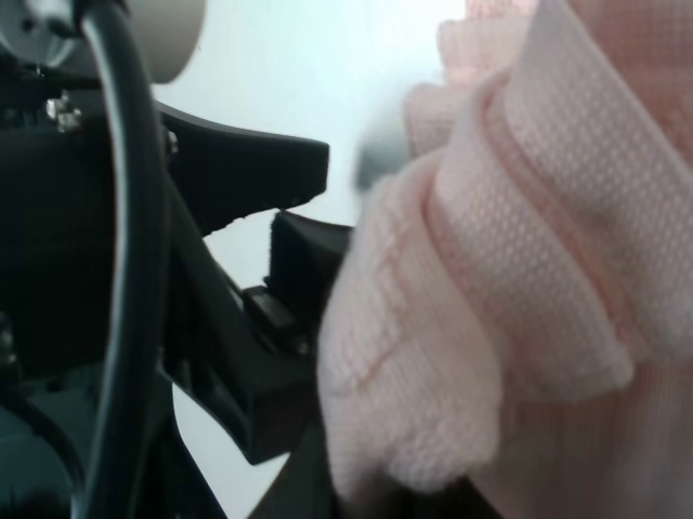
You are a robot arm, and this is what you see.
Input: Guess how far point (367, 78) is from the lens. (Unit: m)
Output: about 0.24 m
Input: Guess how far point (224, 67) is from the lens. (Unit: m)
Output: about 0.37 m
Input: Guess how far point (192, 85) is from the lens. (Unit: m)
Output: about 0.42 m
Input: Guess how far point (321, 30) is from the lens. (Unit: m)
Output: about 0.27 m
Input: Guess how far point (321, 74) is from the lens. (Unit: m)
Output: about 0.27 m
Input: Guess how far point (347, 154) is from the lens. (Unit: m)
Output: about 0.26 m
